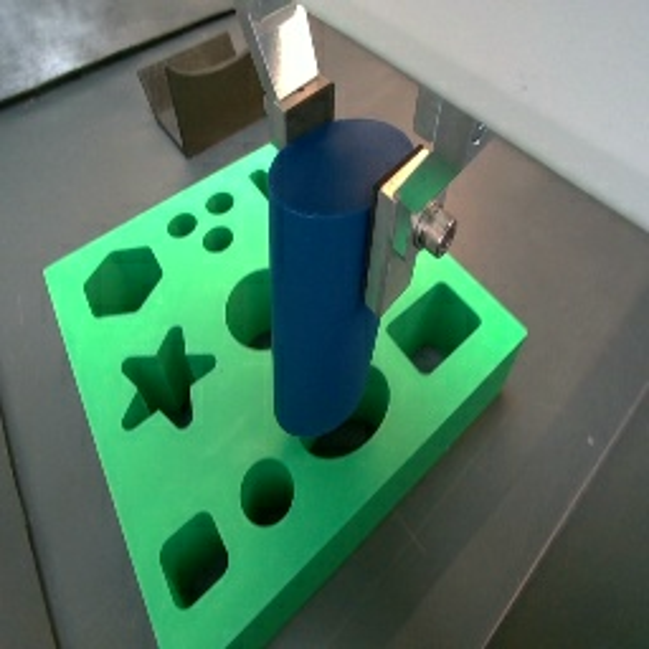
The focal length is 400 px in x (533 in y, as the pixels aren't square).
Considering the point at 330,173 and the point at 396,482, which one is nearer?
the point at 330,173

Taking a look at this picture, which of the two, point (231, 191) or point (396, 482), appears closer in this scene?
point (396, 482)

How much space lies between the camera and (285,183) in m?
0.130

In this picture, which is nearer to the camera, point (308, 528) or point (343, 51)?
point (308, 528)

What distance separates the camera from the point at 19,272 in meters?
0.347

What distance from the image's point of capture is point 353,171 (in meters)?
0.130

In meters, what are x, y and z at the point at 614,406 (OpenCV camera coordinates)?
(0.203, 0.041, 0.268)

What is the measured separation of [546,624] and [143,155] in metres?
0.460

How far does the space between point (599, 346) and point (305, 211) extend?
276 millimetres

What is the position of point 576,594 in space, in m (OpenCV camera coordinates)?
(0.139, 0.108, 0.211)

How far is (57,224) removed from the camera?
1.240ft

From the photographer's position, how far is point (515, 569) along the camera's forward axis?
0.221 metres

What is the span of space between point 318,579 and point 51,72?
56.4 centimetres

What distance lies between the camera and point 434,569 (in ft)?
0.728

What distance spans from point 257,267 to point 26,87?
434 mm

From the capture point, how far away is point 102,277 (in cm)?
28.2

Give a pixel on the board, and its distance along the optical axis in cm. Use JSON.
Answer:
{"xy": [153, 482], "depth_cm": 19.9}

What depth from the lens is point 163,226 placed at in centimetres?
29.4
